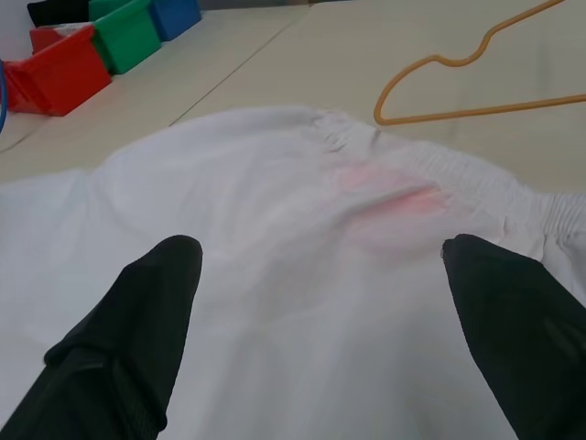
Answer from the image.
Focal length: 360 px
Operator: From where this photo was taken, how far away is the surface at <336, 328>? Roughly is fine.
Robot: 18 centimetres
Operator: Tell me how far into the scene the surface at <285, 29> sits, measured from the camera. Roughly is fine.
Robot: 52 centimetres
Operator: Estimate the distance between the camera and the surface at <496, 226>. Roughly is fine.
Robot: 19 centimetres
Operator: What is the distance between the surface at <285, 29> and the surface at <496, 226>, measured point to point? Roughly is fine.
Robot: 46 centimetres
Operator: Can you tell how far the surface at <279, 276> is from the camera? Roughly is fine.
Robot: 20 centimetres
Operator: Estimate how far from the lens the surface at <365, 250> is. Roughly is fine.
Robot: 20 centimetres
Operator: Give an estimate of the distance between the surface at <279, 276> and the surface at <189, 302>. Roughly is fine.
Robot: 11 centimetres
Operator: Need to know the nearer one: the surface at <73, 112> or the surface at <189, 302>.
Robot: the surface at <189, 302>
